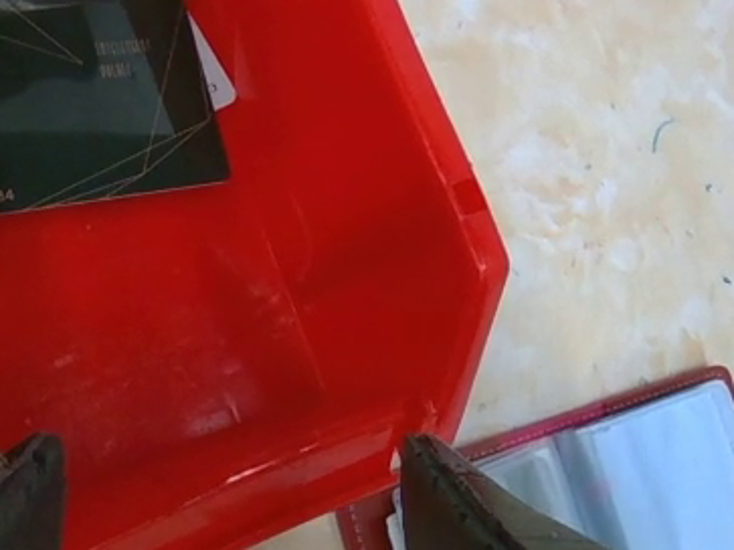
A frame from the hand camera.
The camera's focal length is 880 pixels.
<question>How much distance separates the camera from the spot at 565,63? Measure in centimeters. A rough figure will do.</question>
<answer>33 cm</answer>
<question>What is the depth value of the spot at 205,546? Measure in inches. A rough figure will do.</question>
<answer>7 in</answer>
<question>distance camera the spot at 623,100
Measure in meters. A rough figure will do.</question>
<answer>0.34 m</answer>
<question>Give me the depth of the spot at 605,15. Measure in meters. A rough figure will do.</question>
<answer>0.35 m</answer>
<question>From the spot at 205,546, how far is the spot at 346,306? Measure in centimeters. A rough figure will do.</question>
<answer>7 cm</answer>
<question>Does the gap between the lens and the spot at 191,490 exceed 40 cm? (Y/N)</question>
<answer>N</answer>
